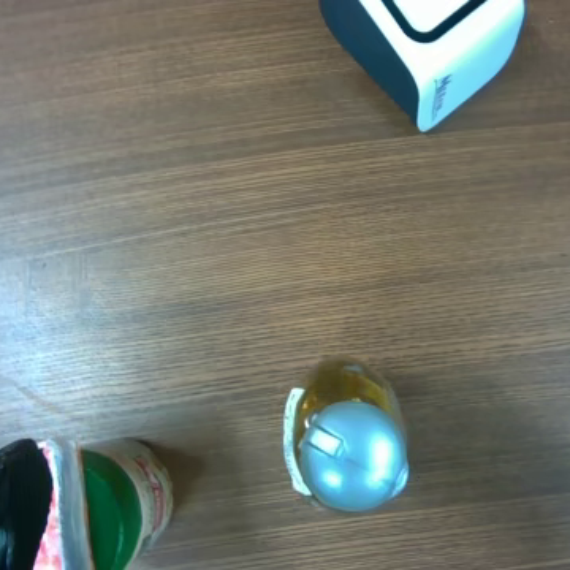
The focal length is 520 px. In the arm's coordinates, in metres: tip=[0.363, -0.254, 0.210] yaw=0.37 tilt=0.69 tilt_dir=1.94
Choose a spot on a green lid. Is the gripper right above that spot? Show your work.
Green lid: at (113, 497)
Where the gripper would land: (315, 446)
Offset right in the image: about -0.088 m
Offset up in the image: about -0.027 m
Image right, in the arm's axes = (cos(yaw), sin(yaw)) = (cos(0.37), sin(0.37)) = (0.932, 0.362)
Image up, in the arm's axes = (-sin(yaw), cos(yaw)) = (-0.362, 0.932)
Move = offset right * image right + offset up * image up = -0.088 * (0.932, 0.362) + (-0.027) * (-0.362, 0.932) = (-0.072, -0.057) m
Goal = tip + move = (0.363, -0.254) + (-0.072, -0.057) = (0.291, -0.311) m
Distance to move = sqrt((-0.072)^2 + (-0.057)^2) = 0.092 m
Lined up (within 0.02 m)? 0.092 >= 0.02, so no
